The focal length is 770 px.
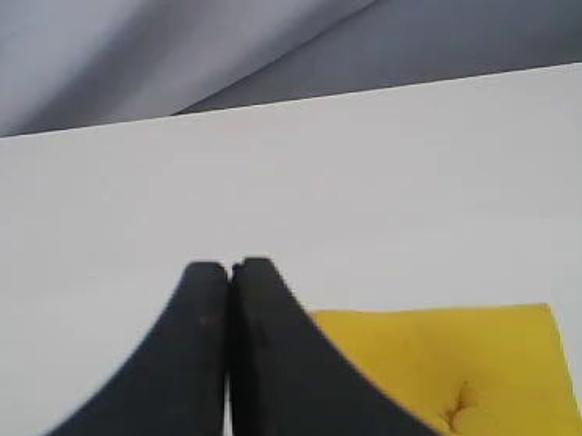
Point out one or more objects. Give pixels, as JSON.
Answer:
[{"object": "sponge", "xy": [491, 386]}]

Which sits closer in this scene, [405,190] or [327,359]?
[327,359]

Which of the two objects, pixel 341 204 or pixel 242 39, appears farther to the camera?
pixel 242 39

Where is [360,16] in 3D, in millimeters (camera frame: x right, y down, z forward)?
(89, -260, 987)

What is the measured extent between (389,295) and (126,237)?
16.9cm

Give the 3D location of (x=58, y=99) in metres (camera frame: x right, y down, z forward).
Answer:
(-0.285, -0.144, 0.920)

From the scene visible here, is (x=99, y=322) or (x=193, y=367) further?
(x=99, y=322)

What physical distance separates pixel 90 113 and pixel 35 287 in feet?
1.768

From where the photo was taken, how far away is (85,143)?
576 mm

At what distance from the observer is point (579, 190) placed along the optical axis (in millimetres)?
488

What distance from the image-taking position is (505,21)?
3.365 ft

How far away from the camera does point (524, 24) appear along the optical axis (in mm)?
1030

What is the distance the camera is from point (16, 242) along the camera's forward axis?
48.5 cm

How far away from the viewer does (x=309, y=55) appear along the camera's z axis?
100.5 cm

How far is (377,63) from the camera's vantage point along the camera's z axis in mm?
1026

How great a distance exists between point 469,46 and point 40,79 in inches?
22.06

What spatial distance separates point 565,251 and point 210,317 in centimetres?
38.0

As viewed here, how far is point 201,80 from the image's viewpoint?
976 millimetres
